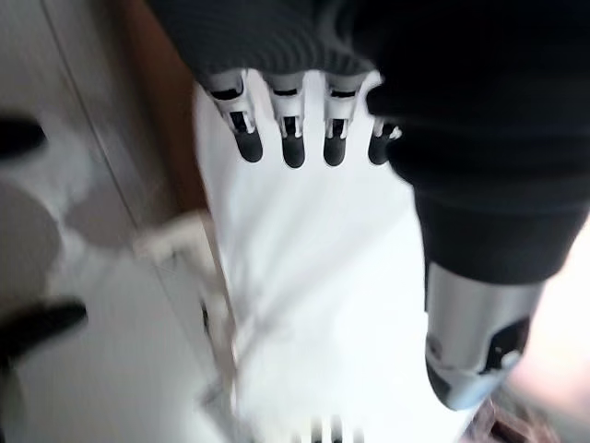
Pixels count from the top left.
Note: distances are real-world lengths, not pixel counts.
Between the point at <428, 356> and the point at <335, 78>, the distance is 13.4 centimeters.
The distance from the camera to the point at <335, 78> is 14.2 centimeters.
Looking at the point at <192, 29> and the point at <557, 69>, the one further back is the point at <192, 29>.
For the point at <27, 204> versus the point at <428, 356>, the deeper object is the point at <27, 204>.
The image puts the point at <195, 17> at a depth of 7.9 centimeters.
